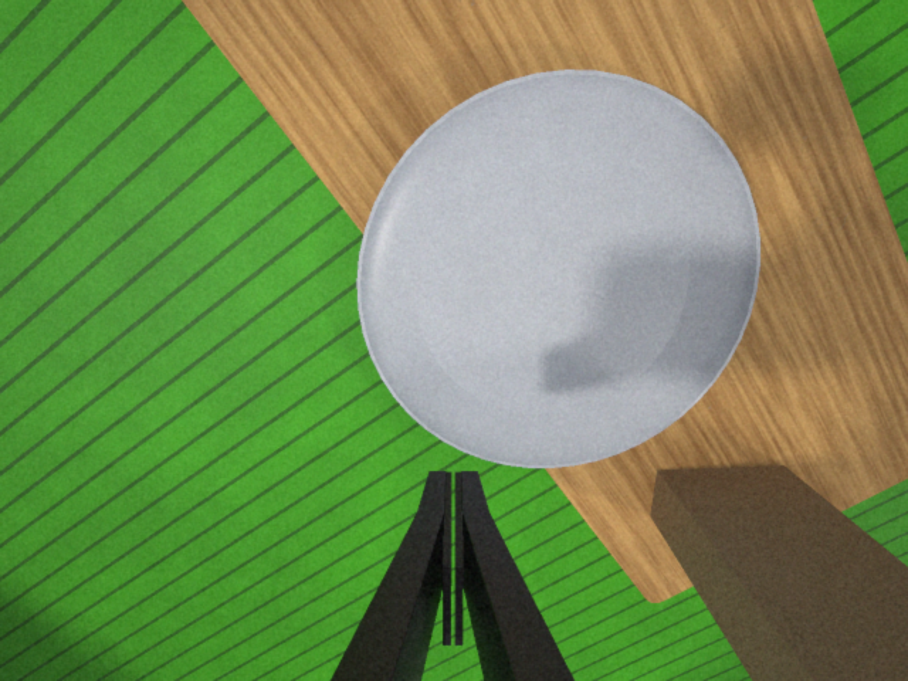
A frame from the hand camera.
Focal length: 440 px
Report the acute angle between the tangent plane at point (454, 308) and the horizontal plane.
0°
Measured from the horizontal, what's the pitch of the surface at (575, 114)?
24°
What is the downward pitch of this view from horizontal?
71°
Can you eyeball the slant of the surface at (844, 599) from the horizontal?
90°
